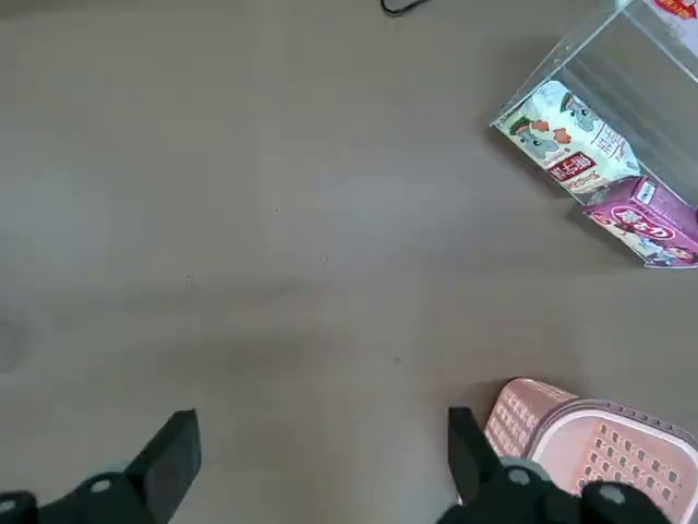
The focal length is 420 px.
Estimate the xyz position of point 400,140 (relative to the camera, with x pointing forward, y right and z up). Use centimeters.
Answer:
(59.7, 7.1, 17.5)

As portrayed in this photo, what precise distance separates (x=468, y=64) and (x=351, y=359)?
453mm

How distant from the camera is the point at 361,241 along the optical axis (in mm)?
605

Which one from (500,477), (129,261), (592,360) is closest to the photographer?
(500,477)

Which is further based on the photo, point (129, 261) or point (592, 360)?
point (592, 360)

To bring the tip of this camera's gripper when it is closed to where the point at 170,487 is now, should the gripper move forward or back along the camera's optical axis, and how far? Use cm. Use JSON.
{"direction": "back", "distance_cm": 3.8}

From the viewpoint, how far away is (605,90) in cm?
50.2

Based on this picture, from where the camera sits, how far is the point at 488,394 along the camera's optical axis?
24.88 inches

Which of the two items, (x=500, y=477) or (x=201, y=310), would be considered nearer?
(x=500, y=477)

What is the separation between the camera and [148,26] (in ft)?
1.88

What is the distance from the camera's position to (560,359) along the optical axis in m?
0.63

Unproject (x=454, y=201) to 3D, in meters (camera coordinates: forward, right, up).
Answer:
(0.607, 0.149, 0.090)

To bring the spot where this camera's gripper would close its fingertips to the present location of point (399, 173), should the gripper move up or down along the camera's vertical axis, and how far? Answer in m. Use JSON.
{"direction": "up", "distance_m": 0.184}

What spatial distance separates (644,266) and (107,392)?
2.664 feet

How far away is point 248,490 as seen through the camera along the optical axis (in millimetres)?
626

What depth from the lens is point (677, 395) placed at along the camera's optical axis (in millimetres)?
644

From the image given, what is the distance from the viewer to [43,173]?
0.58m

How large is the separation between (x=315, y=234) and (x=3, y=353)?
47.5 centimetres

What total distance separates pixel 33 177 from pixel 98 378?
0.971ft

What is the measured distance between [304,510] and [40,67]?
0.73 m

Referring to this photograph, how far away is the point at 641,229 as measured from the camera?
21.13 inches

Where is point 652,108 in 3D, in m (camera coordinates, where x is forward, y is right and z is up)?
(0.505, 0.364, 0.187)

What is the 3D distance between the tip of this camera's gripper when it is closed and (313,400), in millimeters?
489

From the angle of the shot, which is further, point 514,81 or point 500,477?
point 514,81

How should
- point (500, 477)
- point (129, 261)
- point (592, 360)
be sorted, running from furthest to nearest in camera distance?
point (592, 360) → point (129, 261) → point (500, 477)

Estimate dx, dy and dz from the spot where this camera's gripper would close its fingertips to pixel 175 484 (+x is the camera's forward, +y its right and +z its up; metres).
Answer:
(-0.036, -0.042, -0.008)

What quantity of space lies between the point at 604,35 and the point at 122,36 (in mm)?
614
